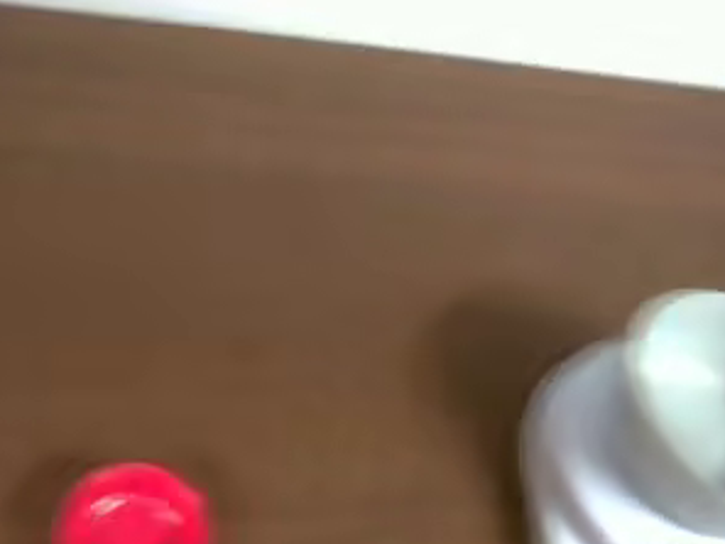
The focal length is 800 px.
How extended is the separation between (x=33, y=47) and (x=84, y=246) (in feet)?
0.603

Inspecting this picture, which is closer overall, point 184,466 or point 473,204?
point 184,466

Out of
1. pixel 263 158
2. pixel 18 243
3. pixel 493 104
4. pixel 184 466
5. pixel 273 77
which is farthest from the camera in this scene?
pixel 493 104

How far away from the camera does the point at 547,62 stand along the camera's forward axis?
66.1 centimetres

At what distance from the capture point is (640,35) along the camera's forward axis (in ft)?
2.143

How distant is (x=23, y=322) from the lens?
390 mm

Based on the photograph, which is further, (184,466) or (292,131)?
(292,131)

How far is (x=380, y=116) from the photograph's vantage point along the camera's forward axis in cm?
56.9

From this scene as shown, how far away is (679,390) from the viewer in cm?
40.7

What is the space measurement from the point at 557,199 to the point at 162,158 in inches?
10.38

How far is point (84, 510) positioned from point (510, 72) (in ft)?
1.558

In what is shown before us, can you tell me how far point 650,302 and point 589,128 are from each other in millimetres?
167

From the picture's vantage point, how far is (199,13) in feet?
1.922

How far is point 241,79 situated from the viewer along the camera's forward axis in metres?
0.560

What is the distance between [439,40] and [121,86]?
0.819 ft

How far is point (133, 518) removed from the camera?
1.070 feet

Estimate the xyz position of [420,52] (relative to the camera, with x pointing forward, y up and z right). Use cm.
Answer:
(63.1, 16.9, 4.3)

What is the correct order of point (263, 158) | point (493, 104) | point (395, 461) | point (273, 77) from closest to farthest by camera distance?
point (395, 461) → point (263, 158) → point (273, 77) → point (493, 104)

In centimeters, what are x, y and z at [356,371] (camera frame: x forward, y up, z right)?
(42.1, -5.3, -0.4)

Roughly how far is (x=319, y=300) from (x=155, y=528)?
0.164 meters

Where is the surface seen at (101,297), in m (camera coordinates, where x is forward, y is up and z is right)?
(0.412, -0.014, -0.139)

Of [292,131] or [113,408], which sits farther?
[292,131]

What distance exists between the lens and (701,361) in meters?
0.414
